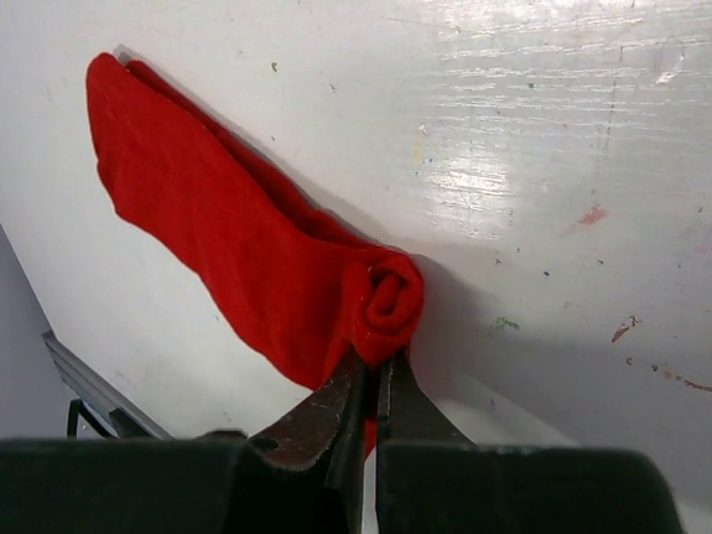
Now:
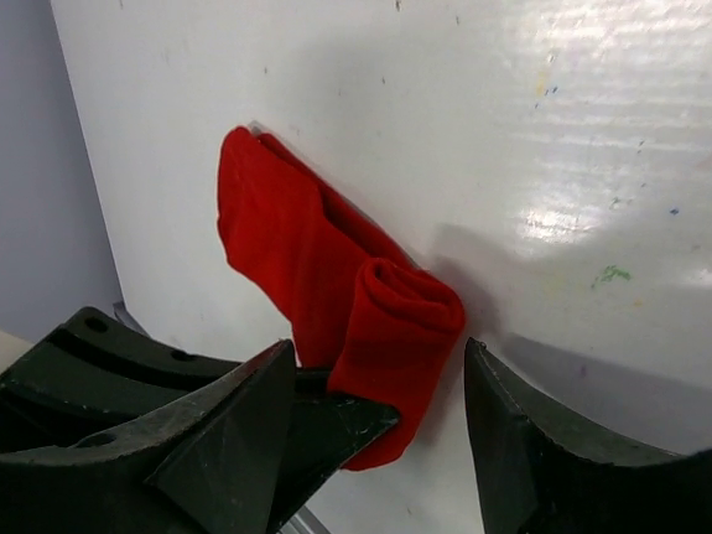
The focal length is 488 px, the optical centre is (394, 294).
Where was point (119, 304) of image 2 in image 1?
[48, 333]
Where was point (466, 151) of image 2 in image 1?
[361, 209]
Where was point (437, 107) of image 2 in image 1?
[328, 167]
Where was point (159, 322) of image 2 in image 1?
[98, 354]
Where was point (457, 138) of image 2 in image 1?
[351, 196]
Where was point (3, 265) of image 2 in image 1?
out of view
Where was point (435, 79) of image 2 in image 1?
[322, 141]
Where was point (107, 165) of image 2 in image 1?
[6, 195]
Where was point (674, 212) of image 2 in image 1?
[546, 274]
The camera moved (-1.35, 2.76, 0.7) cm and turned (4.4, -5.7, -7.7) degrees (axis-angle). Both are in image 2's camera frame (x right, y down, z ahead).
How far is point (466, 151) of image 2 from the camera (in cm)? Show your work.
In image 1: (361, 209)
Lens distortion: small
With the camera's turn undone = (361, 209) rotated by (-4.4, 5.7, 7.7) degrees = (419, 247)
Parallax in y = 247 - 151 = 96 px
Pixels from centre = 247 - 294 = -47 px
Depth = (focal length * move down - pixels from centre * move ahead) / parallax = (488 * 2.76 - (-47) * 0.7) / 96 = (1346.88 - (-32.9)) / 96 = 1379.78 / 96 = 14.4 cm
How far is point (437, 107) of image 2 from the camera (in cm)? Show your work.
In image 1: (328, 167)
Lens distortion: small
With the camera's turn undone = (328, 167) rotated by (-4.4, 5.7, 7.7) degrees = (392, 203)
Parallax in y = 203 - 107 = 96 px
Pixels from centre = 203 - 294 = -91 px
Depth = (focal length * move down - pixels from centre * move ahead) / parallax = (488 * 2.76 - (-91) * 0.7) / 96 = (1346.88 - (-63.7)) / 96 = 1410.58 / 96 = 14.7 cm
